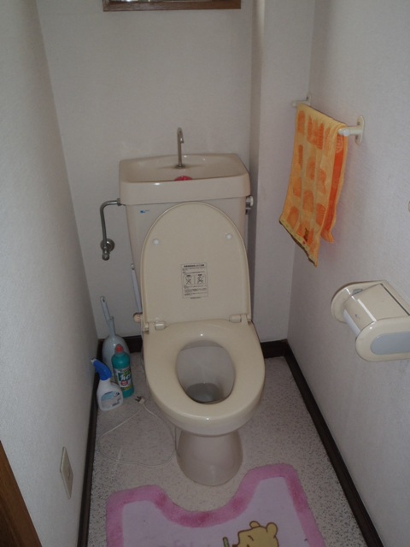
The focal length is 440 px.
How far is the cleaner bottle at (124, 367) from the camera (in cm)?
177.5
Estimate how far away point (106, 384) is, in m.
1.696
